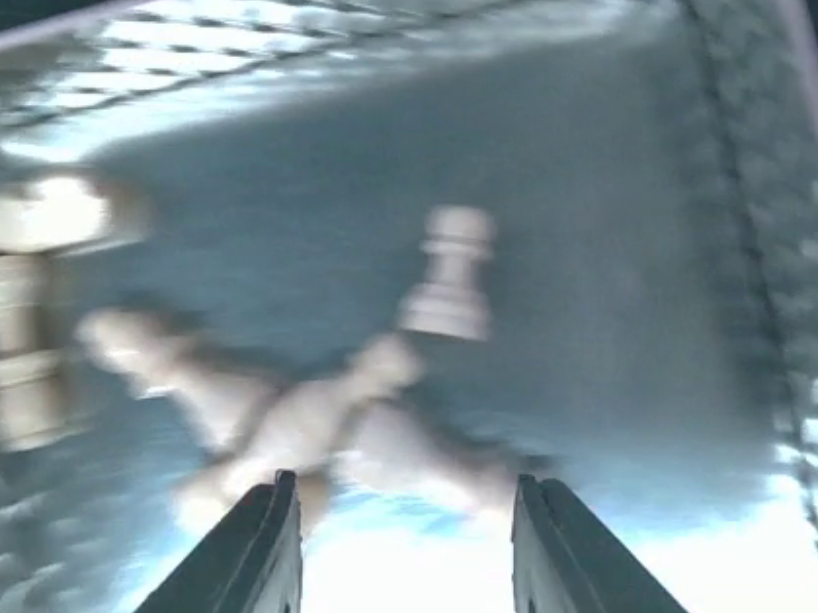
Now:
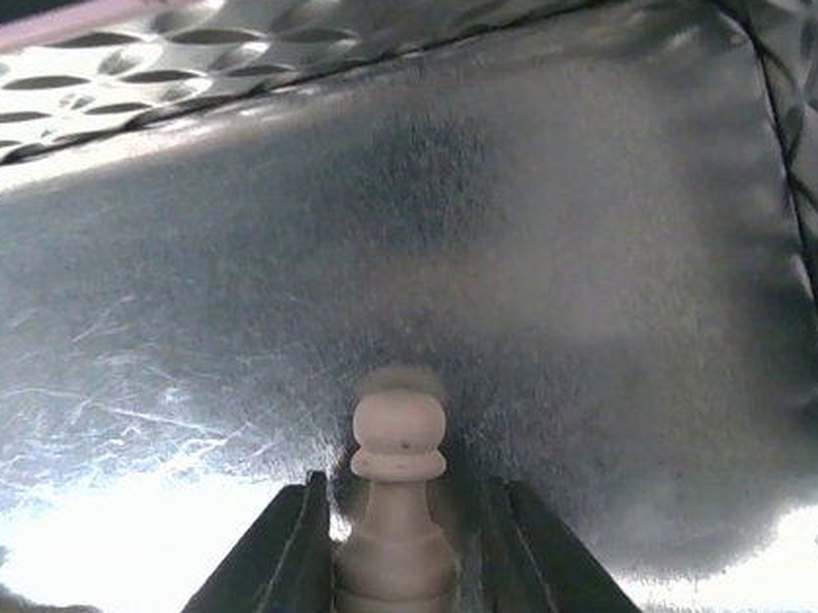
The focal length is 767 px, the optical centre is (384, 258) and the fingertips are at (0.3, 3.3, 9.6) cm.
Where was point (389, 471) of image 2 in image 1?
[447, 248]
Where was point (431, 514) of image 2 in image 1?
[476, 284]
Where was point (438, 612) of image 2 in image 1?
[477, 335]
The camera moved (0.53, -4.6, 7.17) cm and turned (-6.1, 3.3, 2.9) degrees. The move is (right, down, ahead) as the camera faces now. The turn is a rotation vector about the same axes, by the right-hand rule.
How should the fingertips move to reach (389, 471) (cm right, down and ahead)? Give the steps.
Same point in image 1: (447, 248)
Lens distortion: small
Without the rotation = (447, 248) rotated by (6.1, -3.3, -2.9) degrees = (400, 164)
Disparity in y = 164 − 471 = -307 px
Pixels from centre = 164 − 258 = -94 px
Depth = (focal length × move down − pixels from centre × move ahead) ÷ disparity = (767 × (-4.6) − (-94) × 7.17) ÷ (-307) = (-3528.2 − (-673.98)) ÷ (-307) = -2854.22 ÷ (-307) = 9.3 cm
Right of the camera = (x − centre x) × depth ÷ focal length = (389 − 384) × 9.3 ÷ 767 = 0.1 cm
Down from the camera = (y − centre y) × depth ÷ focal length = (471 − 258) × 9.3 ÷ 767 = 2.6 cm
From the fingertips = (right, down, depth) − fingertips = (0.1, 2.6, 9.3) − (0.3, 3.3, 9.6) = (-0.2, -0.7, -0.3) cm
Is that point where the fingertips would close? yes
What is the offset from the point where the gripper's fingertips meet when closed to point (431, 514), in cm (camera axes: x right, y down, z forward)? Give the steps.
Same point in image 1: (476, 284)
Lens distortion: small
Without the rotation = (476, 284) rotated by (6.1, -3.3, -2.9) degrees = (431, 199)
Disparity in y = 199 − 514 = -315 px
Pixels from centre = 199 − 258 = -59 px
Depth = (focal length × move down − pixels from centre × move ahead) ÷ disparity = (767 × (-4.6) − (-59) × 7.17) ÷ (-315) = (-3528.2 − (-423.03)) ÷ (-315) = -3105.17 ÷ (-315) = 9.9 cm
Right of the camera = (x − centre x) × depth ÷ focal length = (431 − 384) × 9.9 ÷ 767 = 0.6 cm
Down from the camera = (y − centre y) × depth ÷ focal length = (514 − 258) × 9.9 ÷ 767 = 3.3 cm
From the fingertips = (right, down, depth) − fingertips = (0.6, 3.3, 9.9) − (0.3, 3.3, 9.6) = (0.3, 0.0, 0.3) cm
Is that point where the fingertips would close? yes
